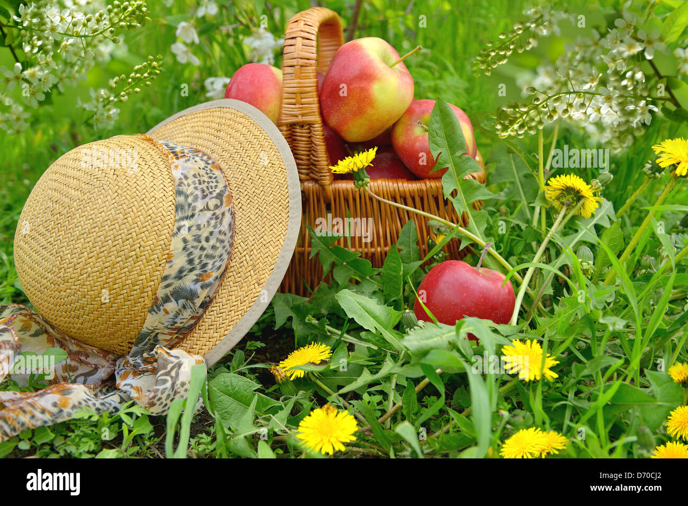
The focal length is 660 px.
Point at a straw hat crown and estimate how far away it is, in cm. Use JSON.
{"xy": [97, 238], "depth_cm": 45.3}
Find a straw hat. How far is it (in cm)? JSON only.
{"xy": [136, 223], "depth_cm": 45.7}
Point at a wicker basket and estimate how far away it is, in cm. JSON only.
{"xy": [314, 162], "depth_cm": 54.8}
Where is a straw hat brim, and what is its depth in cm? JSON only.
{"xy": [254, 212], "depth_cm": 51.6}
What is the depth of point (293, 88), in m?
0.536
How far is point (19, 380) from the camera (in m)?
0.477
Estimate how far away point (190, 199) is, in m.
0.481
